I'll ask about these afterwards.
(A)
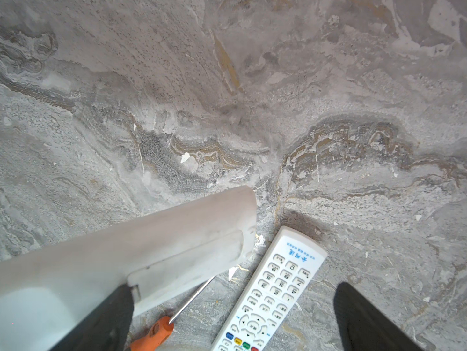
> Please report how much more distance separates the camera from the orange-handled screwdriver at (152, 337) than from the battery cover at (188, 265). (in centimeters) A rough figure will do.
around 14 cm
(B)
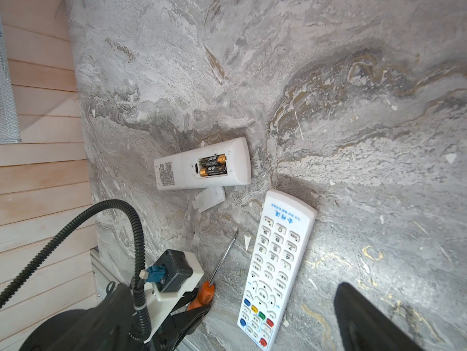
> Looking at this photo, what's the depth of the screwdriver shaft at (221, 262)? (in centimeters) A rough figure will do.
around 30 cm
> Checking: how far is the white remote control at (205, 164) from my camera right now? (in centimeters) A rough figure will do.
around 26 cm
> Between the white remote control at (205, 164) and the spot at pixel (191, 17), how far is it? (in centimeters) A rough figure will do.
around 17 cm
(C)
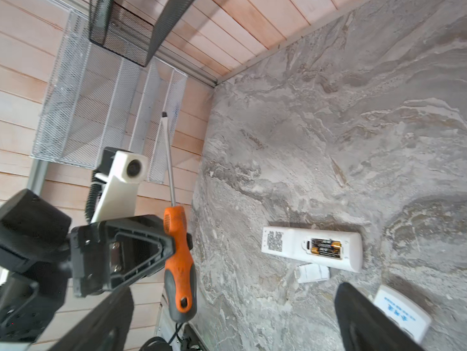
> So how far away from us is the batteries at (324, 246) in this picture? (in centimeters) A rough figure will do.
around 32 cm
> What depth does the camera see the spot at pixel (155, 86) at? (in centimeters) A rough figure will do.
around 62 cm
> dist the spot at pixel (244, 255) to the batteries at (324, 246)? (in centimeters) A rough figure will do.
around 21 cm
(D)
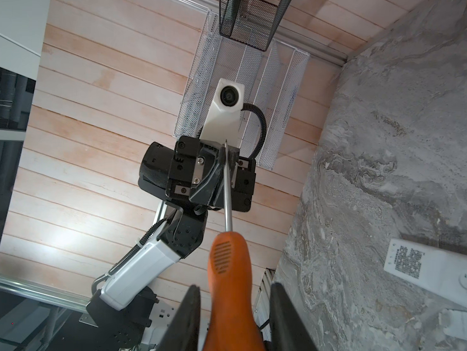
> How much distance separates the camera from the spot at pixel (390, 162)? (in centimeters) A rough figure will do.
around 38 cm
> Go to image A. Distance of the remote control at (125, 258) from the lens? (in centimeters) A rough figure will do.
around 9 cm
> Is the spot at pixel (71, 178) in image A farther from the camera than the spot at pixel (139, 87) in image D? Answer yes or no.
no
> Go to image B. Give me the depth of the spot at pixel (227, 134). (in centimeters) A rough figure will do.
around 26 cm
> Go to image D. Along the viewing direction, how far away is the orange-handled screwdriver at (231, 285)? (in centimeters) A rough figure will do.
around 9 cm
